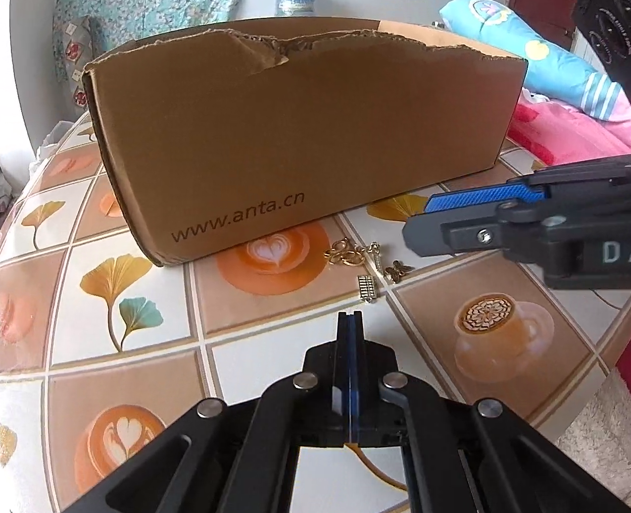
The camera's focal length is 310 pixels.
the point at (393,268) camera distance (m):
0.16
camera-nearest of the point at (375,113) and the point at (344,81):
point at (344,81)
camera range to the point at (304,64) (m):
0.11
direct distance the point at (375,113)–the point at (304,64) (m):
0.05
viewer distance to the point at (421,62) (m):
0.13
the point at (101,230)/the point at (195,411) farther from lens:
point at (101,230)
